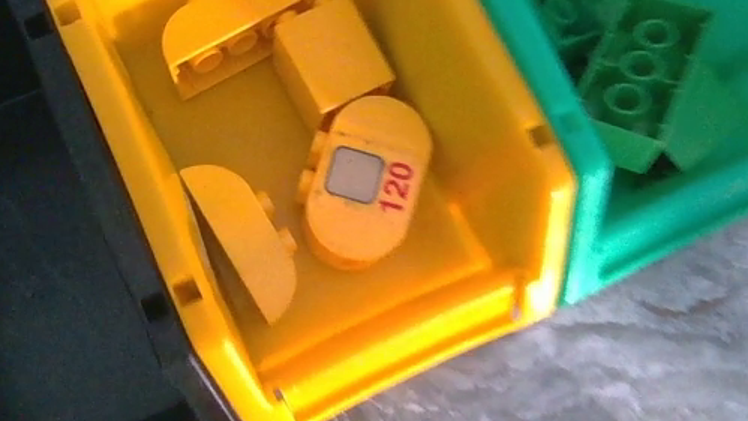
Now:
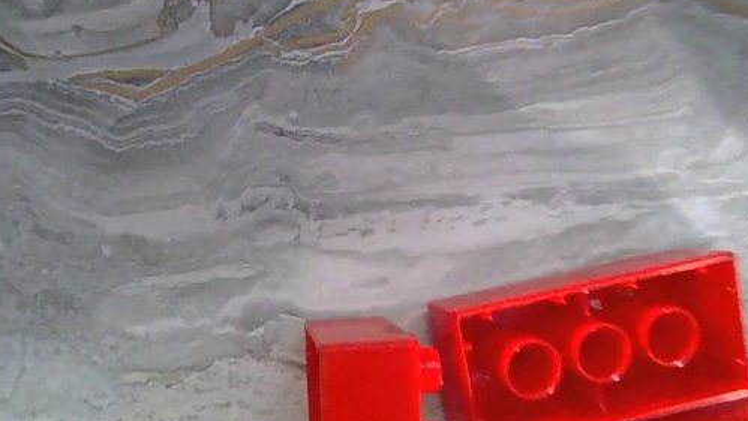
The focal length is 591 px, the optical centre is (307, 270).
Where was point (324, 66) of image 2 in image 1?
out of view
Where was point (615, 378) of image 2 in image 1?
out of view
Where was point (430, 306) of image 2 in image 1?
out of view
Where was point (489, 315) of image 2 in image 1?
out of view
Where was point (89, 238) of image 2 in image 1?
out of view
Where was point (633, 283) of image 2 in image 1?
out of view
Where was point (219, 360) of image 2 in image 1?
out of view
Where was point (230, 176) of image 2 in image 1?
out of view
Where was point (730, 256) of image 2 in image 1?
out of view
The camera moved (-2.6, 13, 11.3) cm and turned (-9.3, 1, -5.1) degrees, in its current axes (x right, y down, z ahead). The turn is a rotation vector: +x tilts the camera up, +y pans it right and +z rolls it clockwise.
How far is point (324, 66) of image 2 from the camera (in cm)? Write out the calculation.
Match in image 1: out of view, so can't triangulate
Estimated depth ≈ 13.7 cm
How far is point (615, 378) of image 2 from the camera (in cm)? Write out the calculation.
Match in image 1: out of view, so can't triangulate
Estimated depth ≈ 12.6 cm
